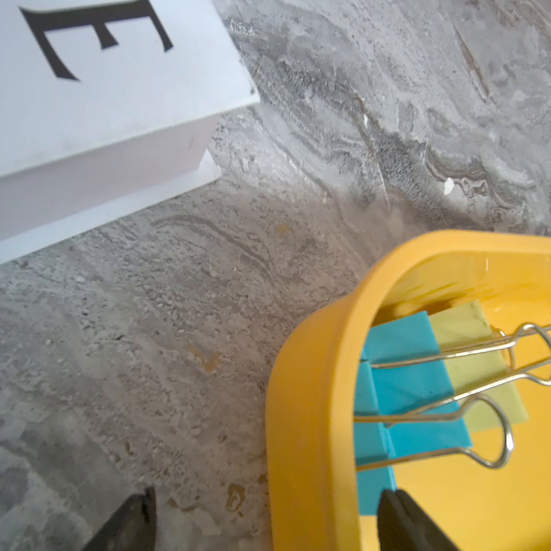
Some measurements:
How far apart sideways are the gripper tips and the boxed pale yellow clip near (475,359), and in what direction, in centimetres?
right 8.2
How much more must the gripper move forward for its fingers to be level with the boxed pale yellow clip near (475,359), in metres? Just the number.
0.054
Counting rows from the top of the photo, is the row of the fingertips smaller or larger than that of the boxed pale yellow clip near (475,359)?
larger
